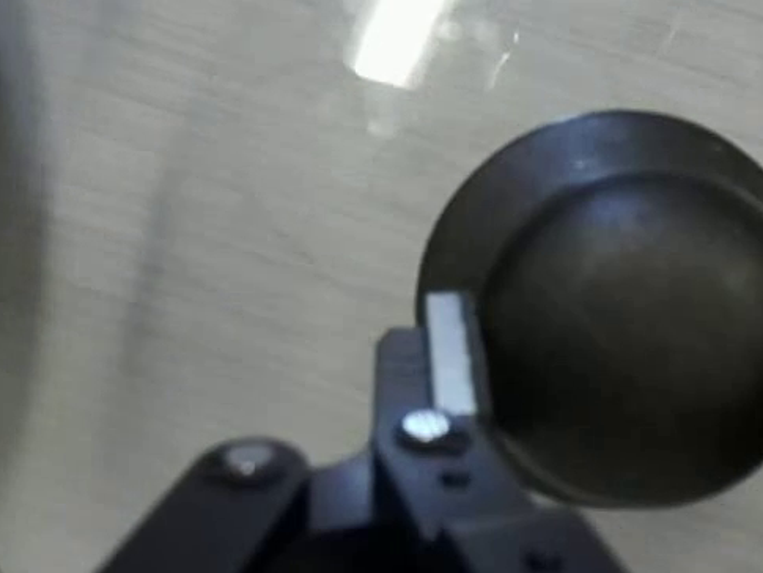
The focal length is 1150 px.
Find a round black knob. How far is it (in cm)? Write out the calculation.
Location: (617, 241)
Endpoints: (540, 130), (734, 483)
Span in the image = sqrt((734 - 540)^2 + (483 - 130)^2) = 403 px
Actual span ≈ 5.7 cm
Distance = focal length * actual span / span in the image = 1150 * 5.7 / 403 = 16.3 cm
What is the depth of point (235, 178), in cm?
31.9
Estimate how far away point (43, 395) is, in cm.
34.3
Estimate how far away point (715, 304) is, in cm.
15.1
